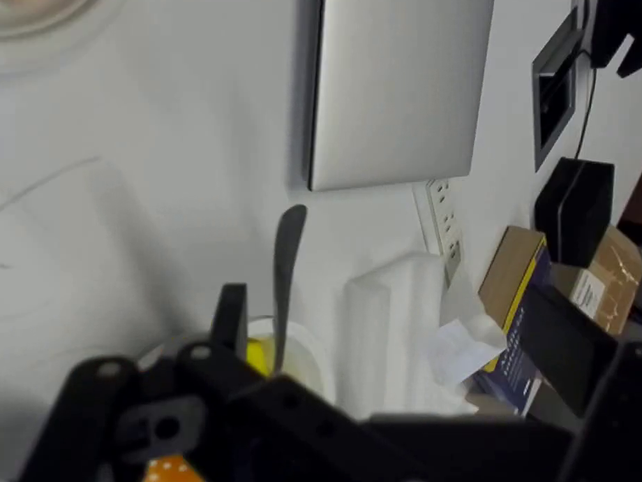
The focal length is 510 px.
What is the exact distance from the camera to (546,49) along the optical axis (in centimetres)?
65.9

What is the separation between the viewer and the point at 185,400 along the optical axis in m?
0.108

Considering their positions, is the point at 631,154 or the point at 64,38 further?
the point at 631,154

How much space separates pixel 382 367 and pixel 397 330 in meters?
0.038

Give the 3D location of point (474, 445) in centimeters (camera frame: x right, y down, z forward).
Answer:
(2.7, 3.6, 9.1)

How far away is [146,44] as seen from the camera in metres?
0.236

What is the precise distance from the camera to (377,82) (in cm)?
36.3

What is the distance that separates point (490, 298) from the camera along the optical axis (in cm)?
65.8

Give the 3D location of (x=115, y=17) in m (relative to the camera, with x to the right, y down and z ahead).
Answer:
(-0.091, -0.099, 0.221)

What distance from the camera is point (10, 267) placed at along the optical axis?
0.207 m

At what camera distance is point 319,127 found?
1.067ft

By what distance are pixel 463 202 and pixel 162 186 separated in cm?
38.2

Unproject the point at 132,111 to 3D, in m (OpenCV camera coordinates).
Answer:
(-0.089, -0.061, 0.238)

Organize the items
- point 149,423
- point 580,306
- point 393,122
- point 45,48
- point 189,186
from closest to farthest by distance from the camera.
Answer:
point 149,423 < point 45,48 < point 189,186 < point 393,122 < point 580,306

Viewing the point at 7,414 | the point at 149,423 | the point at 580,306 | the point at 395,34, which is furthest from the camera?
the point at 580,306

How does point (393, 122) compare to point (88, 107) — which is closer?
point (88, 107)

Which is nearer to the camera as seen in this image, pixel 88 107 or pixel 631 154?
pixel 88 107

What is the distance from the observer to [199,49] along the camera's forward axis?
0.260 metres

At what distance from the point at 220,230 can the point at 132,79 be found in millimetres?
97

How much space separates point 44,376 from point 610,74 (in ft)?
3.319

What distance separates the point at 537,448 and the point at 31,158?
0.207 meters

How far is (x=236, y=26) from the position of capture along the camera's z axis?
275mm

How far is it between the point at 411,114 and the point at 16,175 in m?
0.290
